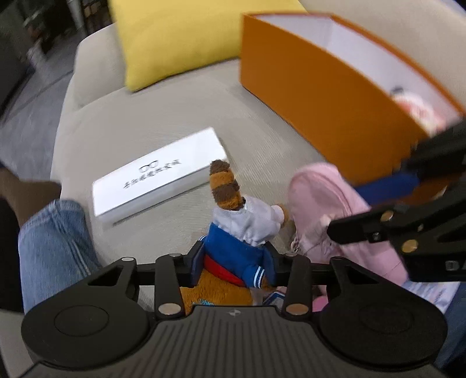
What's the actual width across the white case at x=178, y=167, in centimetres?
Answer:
~4.9 centimetres
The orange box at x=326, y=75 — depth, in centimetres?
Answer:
~15.8 centimetres
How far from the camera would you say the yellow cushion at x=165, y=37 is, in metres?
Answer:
~0.277 metres
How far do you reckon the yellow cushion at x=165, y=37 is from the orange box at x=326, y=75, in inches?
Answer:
~10.9 inches
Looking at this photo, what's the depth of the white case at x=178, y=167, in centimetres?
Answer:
~19.4 centimetres
